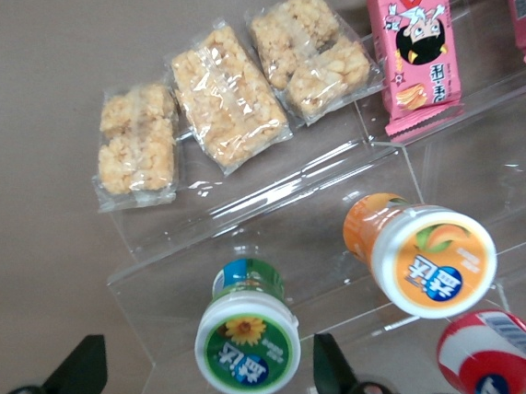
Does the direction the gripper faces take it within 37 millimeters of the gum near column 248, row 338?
Yes
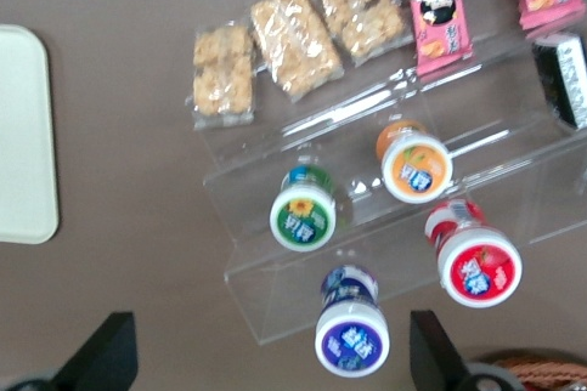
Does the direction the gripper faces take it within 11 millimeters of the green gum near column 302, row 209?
No
